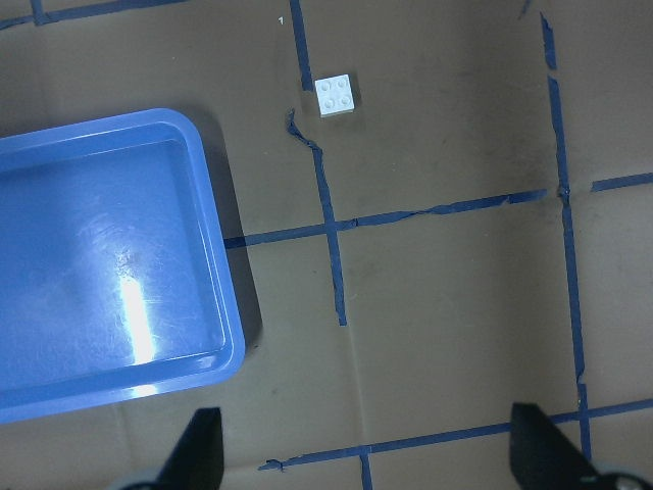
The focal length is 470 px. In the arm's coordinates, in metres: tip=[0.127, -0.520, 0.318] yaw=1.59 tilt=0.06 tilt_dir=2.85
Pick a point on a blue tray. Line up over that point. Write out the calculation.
Blue tray: at (118, 310)
Going straight down, the gripper lands at: (335, 286)
Offset right in the image ~ -0.218 m
Offset up in the image ~ -0.019 m
Image right, in the arm's axes = (cos(yaw), sin(yaw)) = (cos(1.59), sin(1.59)) = (-0.019, 1.000)
Image up, in the arm's axes = (-sin(yaw), cos(yaw)) = (-1.000, -0.019)
Move = offset right * image right + offset up * image up = -0.218 * (-0.019, 1.000) + (-0.019) * (-1.000, -0.019) = (0.023, -0.218) m
Goal = tip + move = (0.127, -0.520) + (0.023, -0.218) = (0.150, -0.738) m
Length of the move = sqrt(0.023**2 + (-0.218)**2) = 0.219 m
Lined up to begin with (within 0.02 m)? 0.219 >= 0.02, so no
